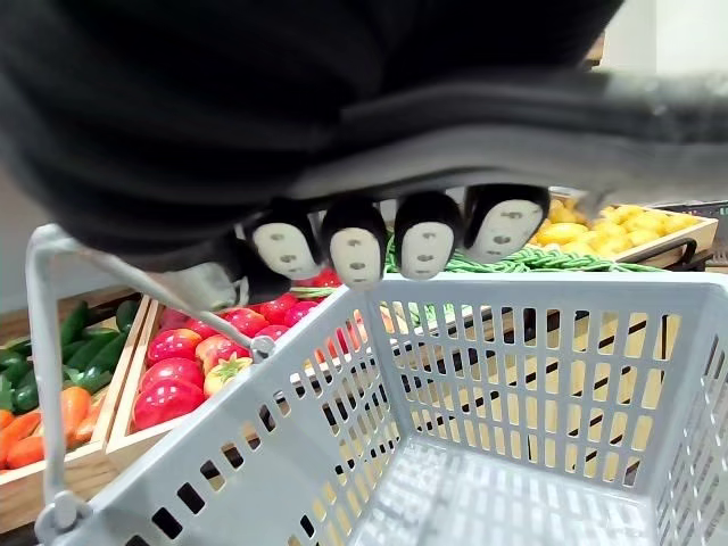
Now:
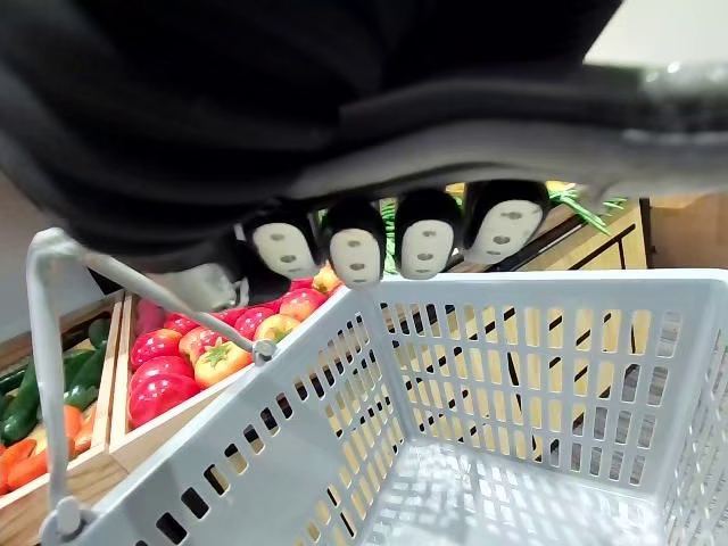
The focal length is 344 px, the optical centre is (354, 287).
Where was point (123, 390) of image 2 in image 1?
[134, 385]
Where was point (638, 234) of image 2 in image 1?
hidden
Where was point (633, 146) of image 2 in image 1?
on the gripper
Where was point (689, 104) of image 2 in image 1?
on the gripper
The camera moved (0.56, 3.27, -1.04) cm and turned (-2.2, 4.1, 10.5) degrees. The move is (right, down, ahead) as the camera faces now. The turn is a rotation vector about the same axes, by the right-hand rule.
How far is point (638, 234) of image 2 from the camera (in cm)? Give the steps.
Same point in image 1: hidden, so can't triangulate
Depth ~ 83.5 cm
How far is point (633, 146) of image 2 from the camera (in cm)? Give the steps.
Same point in image 1: it moves with the camera, so can't triangulate
Depth ~ 5.3 cm
